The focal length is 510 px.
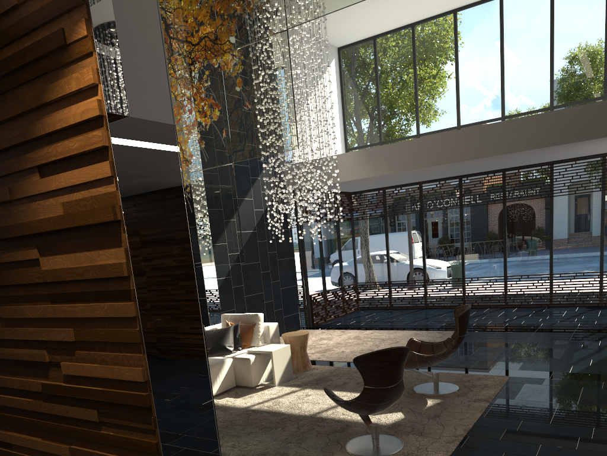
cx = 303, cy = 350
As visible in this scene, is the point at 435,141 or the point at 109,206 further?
the point at 435,141

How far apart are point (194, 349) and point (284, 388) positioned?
4342mm

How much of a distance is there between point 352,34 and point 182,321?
11137 mm

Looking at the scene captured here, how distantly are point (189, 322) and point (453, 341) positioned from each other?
4215 mm

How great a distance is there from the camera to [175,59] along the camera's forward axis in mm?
2979

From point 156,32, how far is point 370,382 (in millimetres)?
2686

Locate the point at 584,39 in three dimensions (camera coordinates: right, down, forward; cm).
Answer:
(499, -553, 909)

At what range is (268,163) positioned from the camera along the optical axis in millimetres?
9481

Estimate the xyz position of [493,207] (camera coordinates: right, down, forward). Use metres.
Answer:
(3.91, -2.95, 10.52)

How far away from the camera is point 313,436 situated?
4680 millimetres

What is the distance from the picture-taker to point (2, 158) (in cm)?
201

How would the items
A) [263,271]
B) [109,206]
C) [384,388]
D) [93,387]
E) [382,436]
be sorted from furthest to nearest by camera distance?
[263,271] → [382,436] → [384,388] → [93,387] → [109,206]

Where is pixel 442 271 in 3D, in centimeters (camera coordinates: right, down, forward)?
(309, -176, 1138)

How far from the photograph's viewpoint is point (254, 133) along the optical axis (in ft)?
9.21

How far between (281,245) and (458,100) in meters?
4.71

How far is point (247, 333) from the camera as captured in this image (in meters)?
6.92

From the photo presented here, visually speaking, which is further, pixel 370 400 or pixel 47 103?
pixel 370 400

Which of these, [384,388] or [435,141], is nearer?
[384,388]

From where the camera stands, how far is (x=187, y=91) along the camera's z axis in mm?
2984

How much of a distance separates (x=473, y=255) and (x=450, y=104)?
311cm

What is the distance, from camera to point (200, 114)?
9.75 ft

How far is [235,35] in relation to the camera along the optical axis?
273 cm

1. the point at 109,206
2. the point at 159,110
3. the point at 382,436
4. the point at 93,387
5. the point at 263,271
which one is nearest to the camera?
the point at 109,206
